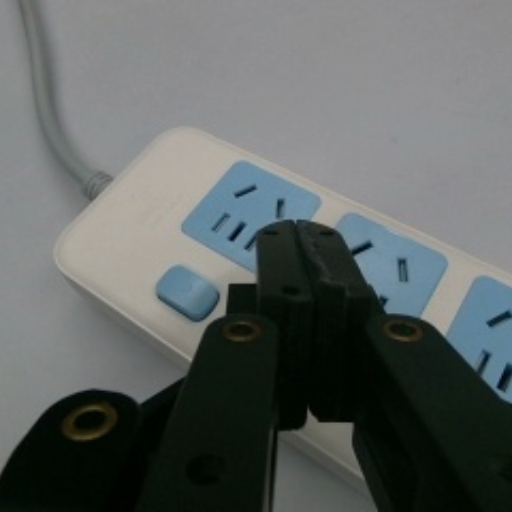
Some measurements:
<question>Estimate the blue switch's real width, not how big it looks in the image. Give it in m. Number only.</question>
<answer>0.012</answer>
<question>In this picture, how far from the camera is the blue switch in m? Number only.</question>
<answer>0.134</answer>
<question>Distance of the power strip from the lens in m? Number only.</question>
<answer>0.131</answer>
